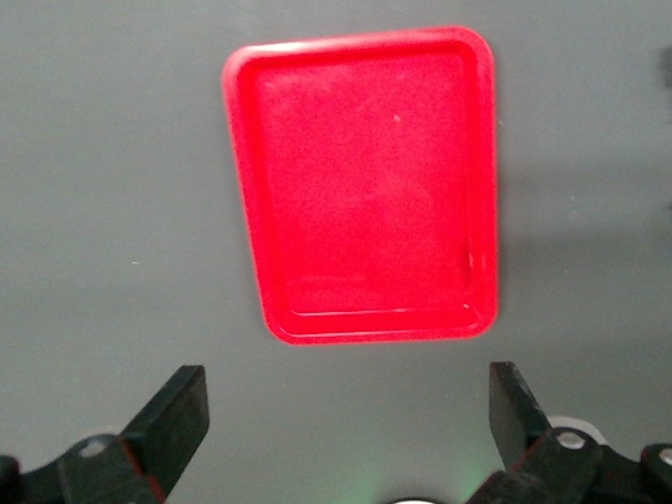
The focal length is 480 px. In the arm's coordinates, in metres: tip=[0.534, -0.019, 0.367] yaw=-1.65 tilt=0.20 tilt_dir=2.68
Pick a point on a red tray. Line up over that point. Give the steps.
Red tray: at (277, 327)
Going straight down, the gripper lands at: (395, 177)
Gap right in the picture ≈ -0.140 m
Gap up in the picture ≈ -0.173 m
Picture right, in the arm's axes = (cos(yaw), sin(yaw)) = (cos(-1.65), sin(-1.65)) = (-0.079, -0.997)
Picture up, in the arm's axes = (-sin(yaw), cos(yaw)) = (0.997, -0.079)
Move = gap right · picture right + gap up · picture up = -0.140 · (-0.079, -0.997) + (-0.173) · (0.997, -0.079) = (-0.161, 0.153) m
Goal = tip + move = (0.534, -0.019) + (-0.161, 0.153) = (0.373, 0.134) m
Length of the move = √((-0.161)² + 0.153²) = 0.222 m
Lined up already (within 0.02 m)? 0.222 ≥ 0.02, so no
